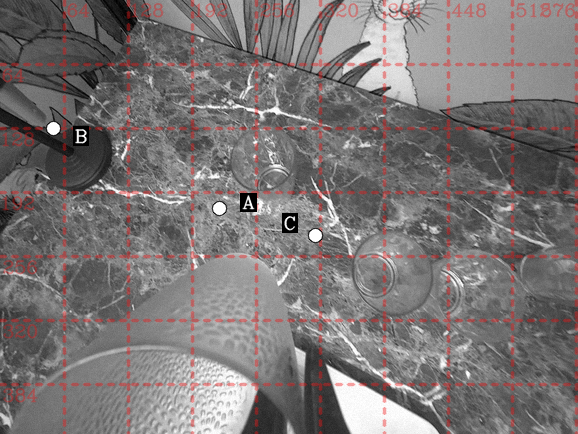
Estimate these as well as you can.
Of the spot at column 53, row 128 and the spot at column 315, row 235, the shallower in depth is the spot at column 315, row 235.
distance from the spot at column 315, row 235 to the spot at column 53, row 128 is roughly 56 centimeters
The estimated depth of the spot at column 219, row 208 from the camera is 39 centimeters.
